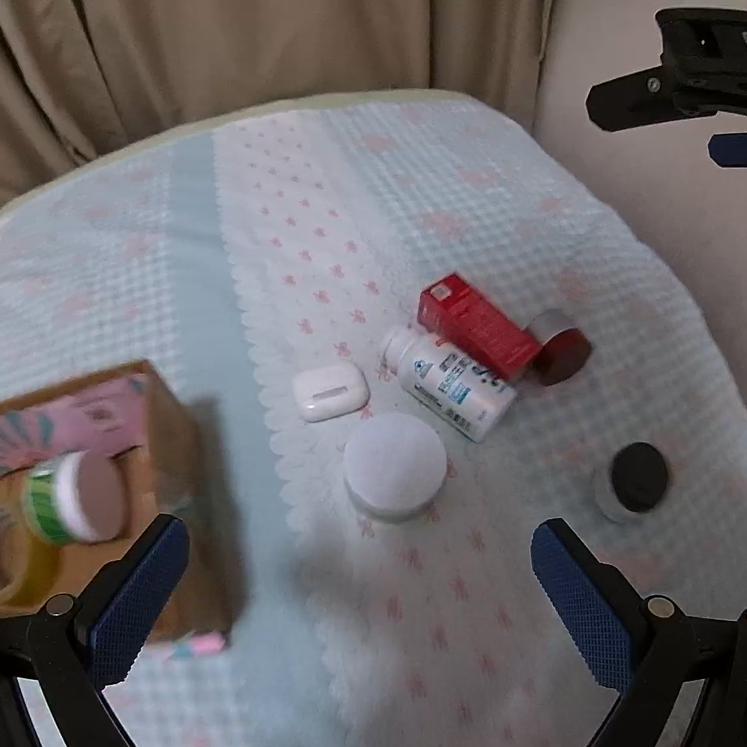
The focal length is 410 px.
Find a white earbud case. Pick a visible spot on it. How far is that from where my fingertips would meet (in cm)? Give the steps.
Where the fingertips would meet: pixel (364, 513), depth ≈ 13.1 cm
White earbud case: pixel (330, 392), depth ≈ 30.4 cm
Forward = object depth − fingertip depth = 30.4 − 13.1 = 17.3 cm
Right of the fingertips ≈ -2.5 cm
Down from the fingertips ≈ -4.5 cm
Straight-line distance = √(forward² + right² + down²) = √(17.3² + (-2.5)² + (-4.5)²) = 18.0 cm
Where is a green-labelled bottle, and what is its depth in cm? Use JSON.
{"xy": [75, 497], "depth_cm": 21.7}
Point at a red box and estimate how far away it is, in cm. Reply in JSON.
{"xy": [473, 322], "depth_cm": 30.0}
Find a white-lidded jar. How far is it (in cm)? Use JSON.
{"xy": [393, 472], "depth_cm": 25.2}
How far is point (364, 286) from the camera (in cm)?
36.3
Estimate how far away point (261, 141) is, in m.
0.492
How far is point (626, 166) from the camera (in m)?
0.489
